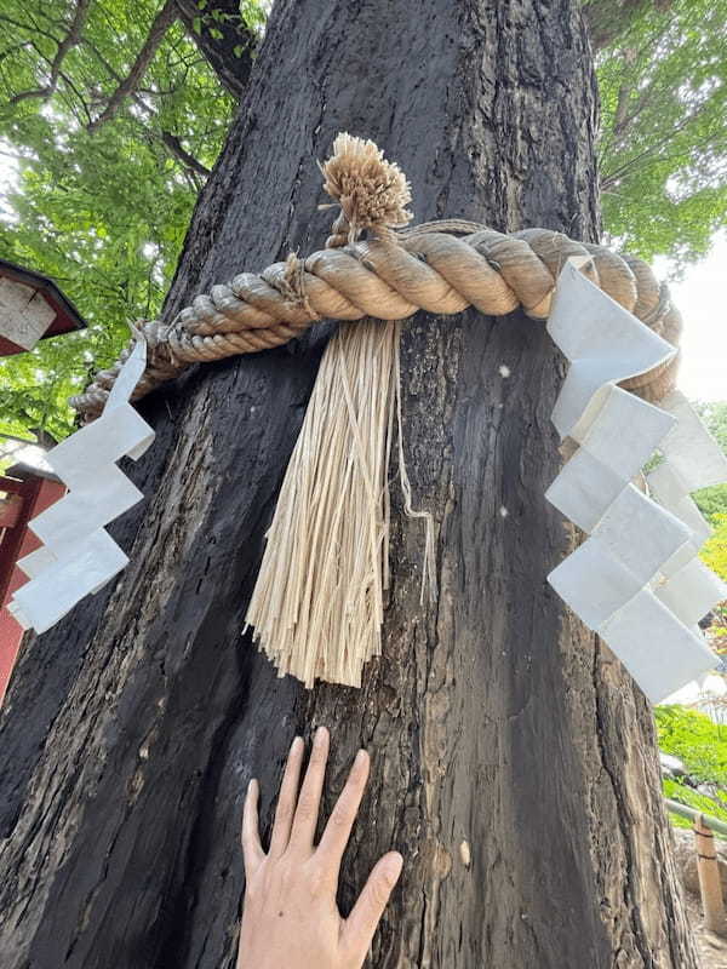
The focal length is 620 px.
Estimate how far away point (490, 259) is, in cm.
67.4
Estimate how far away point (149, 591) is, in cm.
73.9
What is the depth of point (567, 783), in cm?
60.5
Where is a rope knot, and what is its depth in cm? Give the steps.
Position in the image: (364, 189)
Endpoints: (351, 135), (372, 228)
Size in the image = √((372 - 351)² + (228 - 135)²) = 95 px
True size ≈ 10.0 cm
Depth = focal length · true size / size in the image = 620 · 10.0 / 95 = 65.3 cm
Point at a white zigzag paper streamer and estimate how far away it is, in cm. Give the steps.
Position in the image: (84, 508)
Endpoints: (38, 631), (144, 343)
Size in the image = √((144 - 38)² + (631 - 343)²) = 307 px
True size ≈ 38.5 cm
Depth = focal length · true size / size in the image = 620 · 38.5 / 307 = 77.8 cm
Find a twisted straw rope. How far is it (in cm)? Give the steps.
Position in the image: (390, 296)
Endpoints: (70, 402), (647, 267)
Size in the image = √((647 - 70)² + (402 - 267)²) = 593 px
True size ≈ 65.4 cm
Depth = focal length · true size / size in the image = 620 · 65.4 / 593 = 68.4 cm
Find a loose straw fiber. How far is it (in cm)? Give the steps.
Position in the image: (337, 519)
Endpoints: (308, 686), (370, 322)
Size in the image = √((370 - 308)² + (686 - 322)²) = 369 px
True size ≈ 38.3 cm
Depth = focal length · true size / size in the image = 620 · 38.3 / 369 = 64.4 cm
